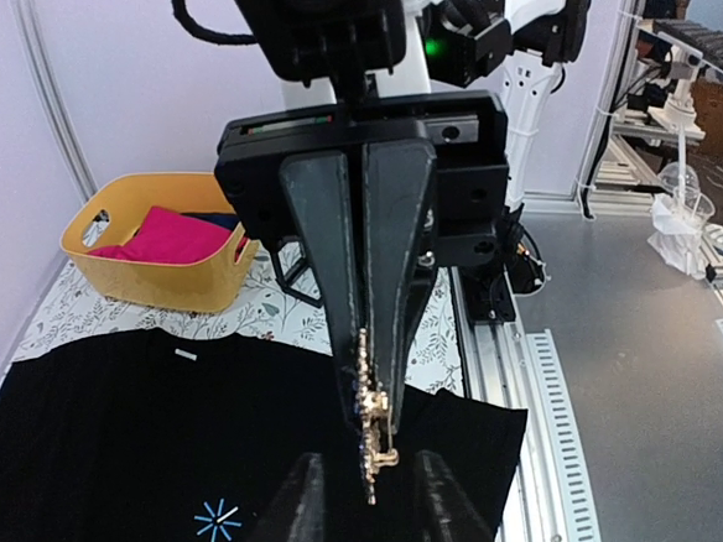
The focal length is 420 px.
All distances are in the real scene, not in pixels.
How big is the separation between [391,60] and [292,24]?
26mm

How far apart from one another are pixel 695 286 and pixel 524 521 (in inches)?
20.91

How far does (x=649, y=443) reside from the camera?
1.360ft

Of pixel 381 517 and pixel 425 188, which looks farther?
pixel 381 517

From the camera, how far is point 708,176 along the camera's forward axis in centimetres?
222.6

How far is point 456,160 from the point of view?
5.51 inches

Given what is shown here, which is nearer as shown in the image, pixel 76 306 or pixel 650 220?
pixel 76 306

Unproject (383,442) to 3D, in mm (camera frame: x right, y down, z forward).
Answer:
(6, 47, 110)

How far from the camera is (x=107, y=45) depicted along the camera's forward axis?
1.875 feet

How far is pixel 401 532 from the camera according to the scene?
0.376 m

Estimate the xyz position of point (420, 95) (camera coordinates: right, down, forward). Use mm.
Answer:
(20, -59, 133)

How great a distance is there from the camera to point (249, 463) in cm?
43.3

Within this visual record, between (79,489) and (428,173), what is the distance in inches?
21.28

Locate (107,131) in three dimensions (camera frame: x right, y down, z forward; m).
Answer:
(-0.499, -0.267, 0.692)

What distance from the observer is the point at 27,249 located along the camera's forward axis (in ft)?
1.963

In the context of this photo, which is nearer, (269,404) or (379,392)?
(379,392)

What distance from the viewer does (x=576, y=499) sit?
1.254ft

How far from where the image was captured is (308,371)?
20.42 inches

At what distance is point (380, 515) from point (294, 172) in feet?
1.288

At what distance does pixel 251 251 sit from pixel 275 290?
0.237 feet

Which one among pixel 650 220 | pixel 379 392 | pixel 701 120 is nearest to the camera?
pixel 379 392

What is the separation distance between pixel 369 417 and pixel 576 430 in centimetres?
46.2

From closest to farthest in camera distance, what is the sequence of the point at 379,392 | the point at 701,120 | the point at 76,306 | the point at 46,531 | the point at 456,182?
the point at 379,392 < the point at 456,182 < the point at 46,531 < the point at 76,306 < the point at 701,120
